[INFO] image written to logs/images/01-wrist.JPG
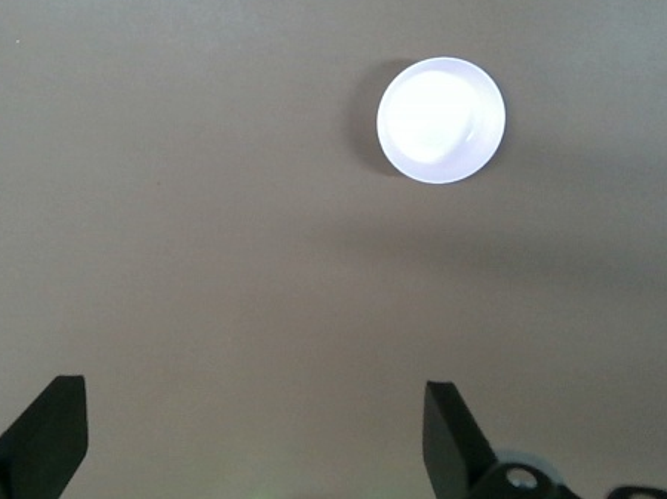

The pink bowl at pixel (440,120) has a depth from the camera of 58.5 centimeters.
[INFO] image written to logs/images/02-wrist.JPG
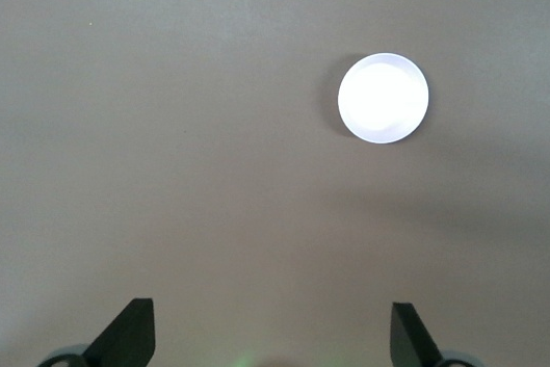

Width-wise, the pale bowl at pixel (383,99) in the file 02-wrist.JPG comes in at 12.3 centimeters.
